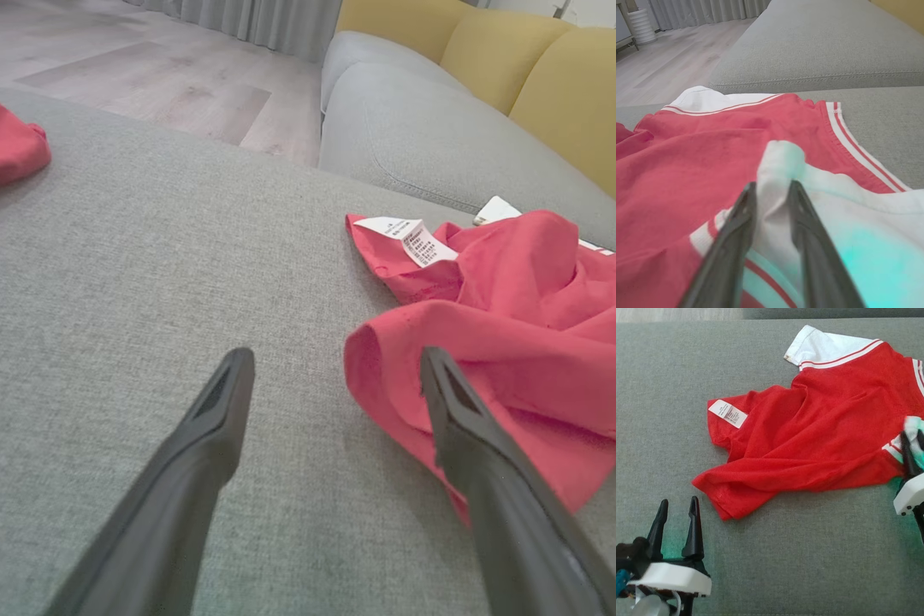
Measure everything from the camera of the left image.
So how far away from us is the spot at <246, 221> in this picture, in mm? 250 mm
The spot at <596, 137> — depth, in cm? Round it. 97 cm
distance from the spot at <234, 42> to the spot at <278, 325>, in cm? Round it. 337 cm
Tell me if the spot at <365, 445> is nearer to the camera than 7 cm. no
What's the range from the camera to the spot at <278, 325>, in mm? 187 mm
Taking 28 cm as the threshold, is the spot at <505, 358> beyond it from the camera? no
